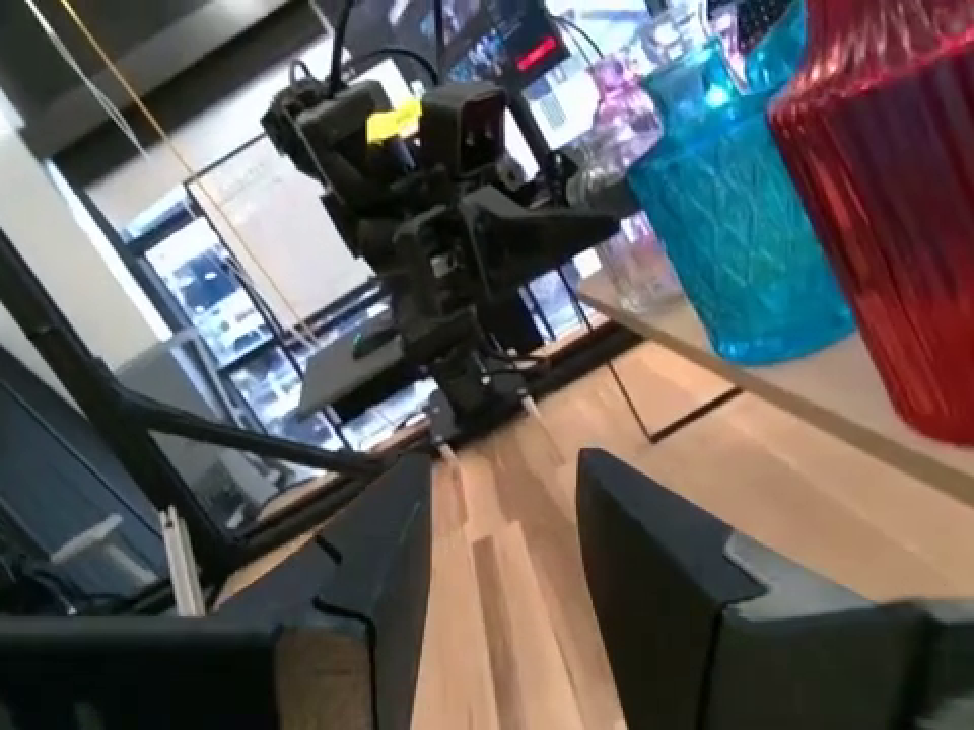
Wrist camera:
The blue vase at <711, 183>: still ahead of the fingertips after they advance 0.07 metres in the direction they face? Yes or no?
yes
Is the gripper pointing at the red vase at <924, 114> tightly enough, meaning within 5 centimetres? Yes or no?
no
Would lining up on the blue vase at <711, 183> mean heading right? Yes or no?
yes
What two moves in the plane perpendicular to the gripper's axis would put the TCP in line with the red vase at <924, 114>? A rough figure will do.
0.08 metres to the right, then 0.06 metres up
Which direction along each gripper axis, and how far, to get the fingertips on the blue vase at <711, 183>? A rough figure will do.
0.08 metres to the right, then 0.04 metres up, then 0.13 metres forward
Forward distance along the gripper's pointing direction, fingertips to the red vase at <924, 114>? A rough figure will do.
0.04 metres
